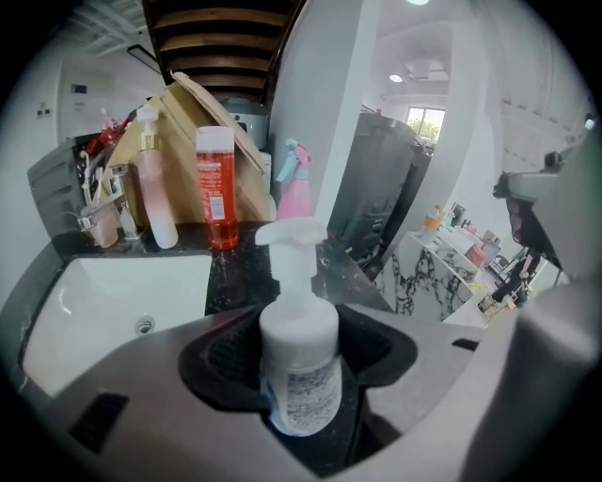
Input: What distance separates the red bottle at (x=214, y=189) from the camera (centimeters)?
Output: Approximately 19.6 centimeters.
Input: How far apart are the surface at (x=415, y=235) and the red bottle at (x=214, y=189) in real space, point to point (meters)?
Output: Approximately 0.889 meters.
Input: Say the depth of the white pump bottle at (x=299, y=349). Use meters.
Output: Approximately 0.067 meters.
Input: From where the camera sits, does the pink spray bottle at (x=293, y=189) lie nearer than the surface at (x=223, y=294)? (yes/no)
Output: No.
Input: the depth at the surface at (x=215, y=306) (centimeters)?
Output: Approximately 17.0 centimeters.
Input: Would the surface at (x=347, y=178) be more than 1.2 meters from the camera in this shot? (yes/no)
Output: No.
